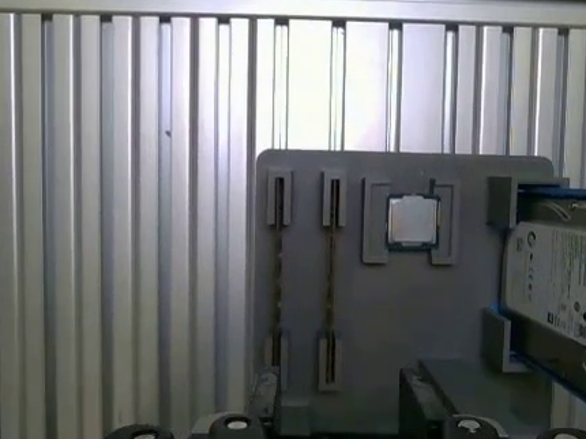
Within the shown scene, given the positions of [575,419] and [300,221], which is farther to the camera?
[575,419]

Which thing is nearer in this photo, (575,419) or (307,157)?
(307,157)

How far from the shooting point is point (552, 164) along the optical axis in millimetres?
371

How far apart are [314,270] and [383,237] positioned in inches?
2.05

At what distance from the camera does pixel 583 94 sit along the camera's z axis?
1.222 feet

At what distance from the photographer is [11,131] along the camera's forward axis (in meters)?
0.368

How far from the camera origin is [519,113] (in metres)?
0.373

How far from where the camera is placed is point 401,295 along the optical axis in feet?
1.219

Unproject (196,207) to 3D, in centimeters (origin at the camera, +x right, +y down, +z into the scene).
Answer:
(-6.6, -0.8, 37.4)

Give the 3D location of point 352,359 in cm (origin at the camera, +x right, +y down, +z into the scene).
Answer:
(4.1, 9.7, 37.5)

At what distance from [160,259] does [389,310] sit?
0.163 m

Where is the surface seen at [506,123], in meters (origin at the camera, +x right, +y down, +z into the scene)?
(0.150, -0.067, 0.374)

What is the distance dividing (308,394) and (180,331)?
0.327ft

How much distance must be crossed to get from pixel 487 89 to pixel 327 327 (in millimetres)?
199

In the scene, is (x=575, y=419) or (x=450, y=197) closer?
(x=450, y=197)

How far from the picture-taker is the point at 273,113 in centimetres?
37.0

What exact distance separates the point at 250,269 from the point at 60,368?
0.151 meters

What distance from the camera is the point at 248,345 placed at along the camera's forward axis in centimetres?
38.1

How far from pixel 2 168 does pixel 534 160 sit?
0.367m

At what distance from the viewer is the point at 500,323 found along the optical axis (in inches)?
13.57

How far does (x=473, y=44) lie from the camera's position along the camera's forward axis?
36.9cm
